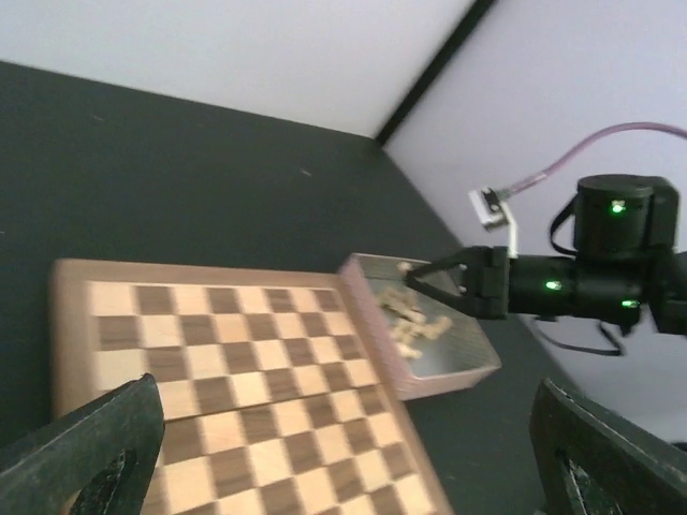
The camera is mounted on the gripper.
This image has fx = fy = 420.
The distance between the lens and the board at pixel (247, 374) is 13.8 in.
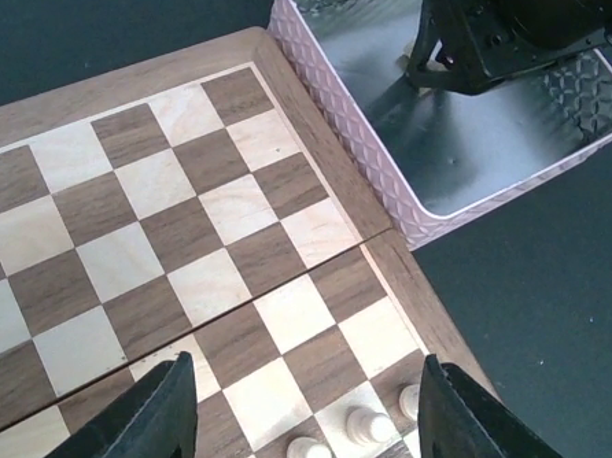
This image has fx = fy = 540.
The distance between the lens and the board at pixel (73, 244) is 9.7 in.
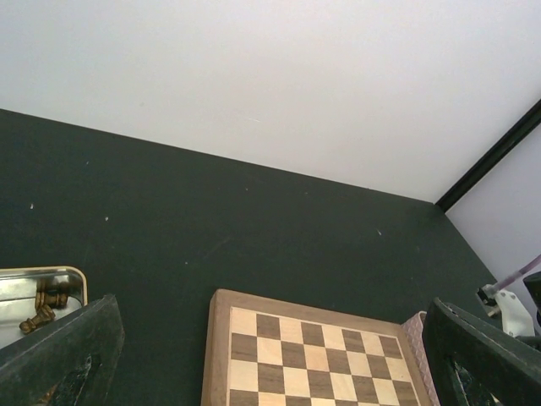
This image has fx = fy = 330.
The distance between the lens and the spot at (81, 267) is 14.8 in.
